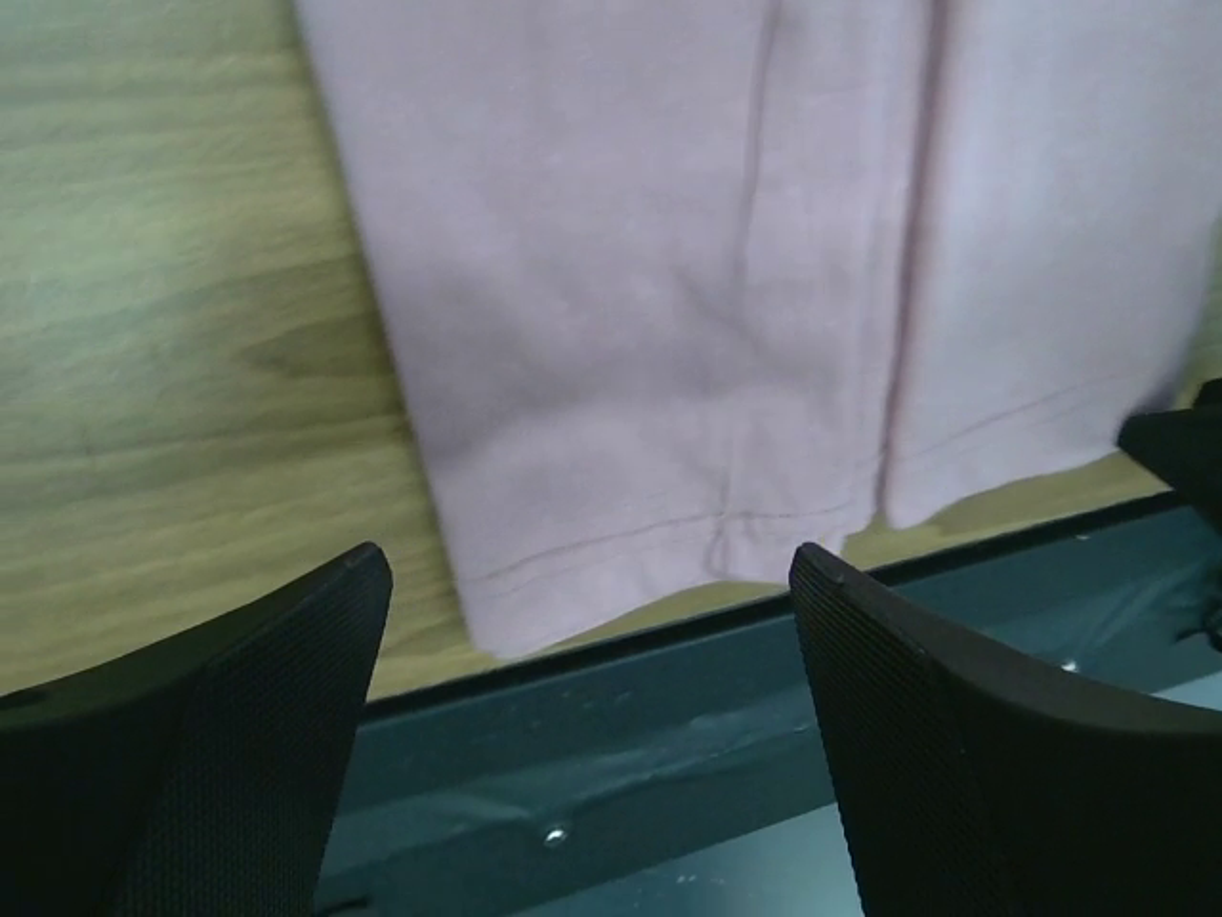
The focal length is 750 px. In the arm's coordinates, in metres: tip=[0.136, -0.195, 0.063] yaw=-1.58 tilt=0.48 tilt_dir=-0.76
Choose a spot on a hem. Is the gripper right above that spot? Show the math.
Hem: pixel (627, 572)
Where the gripper would land: (524, 446)
Error right in the picture ≈ 0.027 m
Error up in the picture ≈ -0.047 m
Picture right, in the arm's axes = (cos(yaw), sin(yaw)) = (cos(-1.58), sin(-1.58)) = (-0.009, -1.000)
Picture up, in the arm's axes = (-sin(yaw), cos(yaw)) = (1.000, -0.009)
Move = error right × picture right + error up × picture up = 0.027 × (-0.009, -1.000) + (-0.047) × (1.000, -0.009) = (-0.047, -0.027) m
Target = tip + move = (0.136, -0.195) + (-0.047, -0.027) = (0.089, -0.222) m
Length of the move = √((-0.047)² + (-0.027)²) = 0.054 m
Lined up (within 0.02 m)? 0.054 ≥ 0.02, so no
